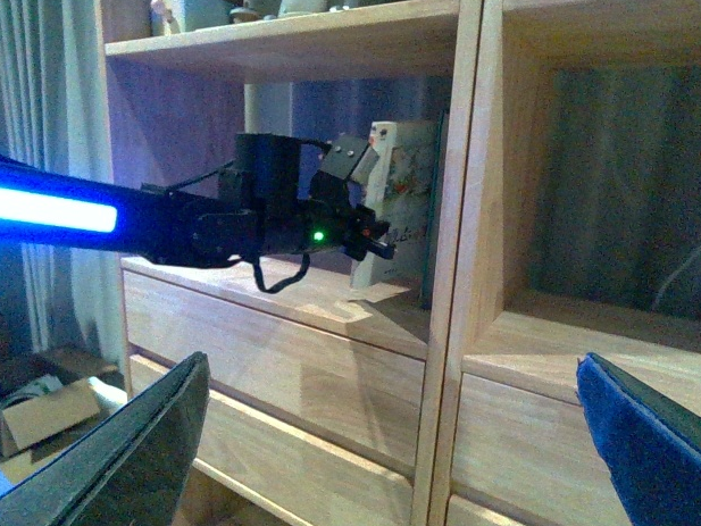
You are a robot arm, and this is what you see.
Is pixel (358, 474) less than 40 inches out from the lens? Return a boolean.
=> True
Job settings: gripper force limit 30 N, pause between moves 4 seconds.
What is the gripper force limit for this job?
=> 30 N
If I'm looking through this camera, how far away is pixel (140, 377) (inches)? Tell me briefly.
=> Somewhere near 30.1 inches.
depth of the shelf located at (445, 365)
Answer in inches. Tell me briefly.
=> Roughly 18.1 inches.
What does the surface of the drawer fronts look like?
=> They have a light wood-grain finish.
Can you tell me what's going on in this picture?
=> A black robot arm with a glowing light bar reaches toward an upright pale box on a wooden shelf unit with drawers, with a curtain and an open cardboard box off to the left.
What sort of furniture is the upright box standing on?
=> A wooden shelf unit with drawers
